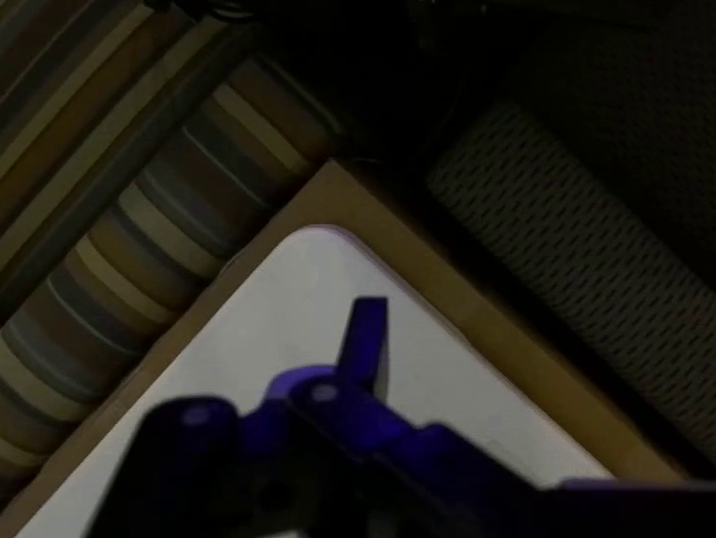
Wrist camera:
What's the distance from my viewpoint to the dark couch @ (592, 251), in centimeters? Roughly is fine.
70 cm
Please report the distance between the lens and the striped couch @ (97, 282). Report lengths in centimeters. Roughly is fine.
76 cm
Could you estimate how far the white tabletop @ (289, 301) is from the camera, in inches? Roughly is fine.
26 in
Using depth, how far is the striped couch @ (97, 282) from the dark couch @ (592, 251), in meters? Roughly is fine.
0.50 m
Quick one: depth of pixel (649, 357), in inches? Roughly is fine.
27 in
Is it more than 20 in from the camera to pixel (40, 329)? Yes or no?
Yes
